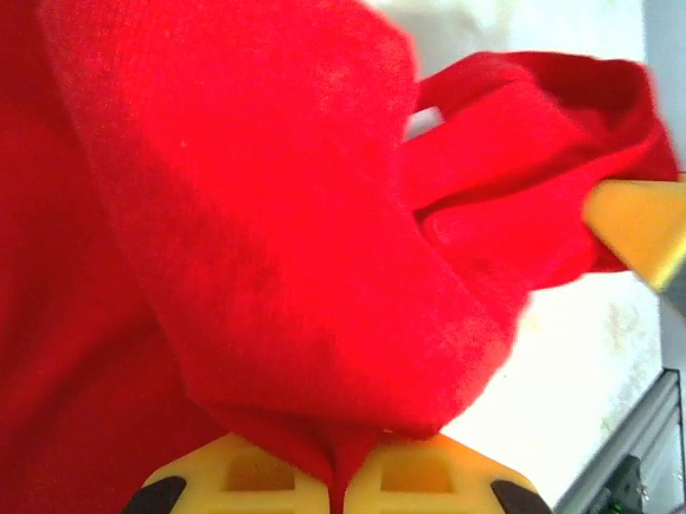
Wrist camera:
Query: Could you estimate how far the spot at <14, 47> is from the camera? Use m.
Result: 0.121 m
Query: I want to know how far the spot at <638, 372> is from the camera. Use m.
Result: 0.513 m
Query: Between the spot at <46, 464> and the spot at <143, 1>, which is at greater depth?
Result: the spot at <46, 464>
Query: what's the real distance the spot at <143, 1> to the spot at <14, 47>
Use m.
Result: 0.073 m
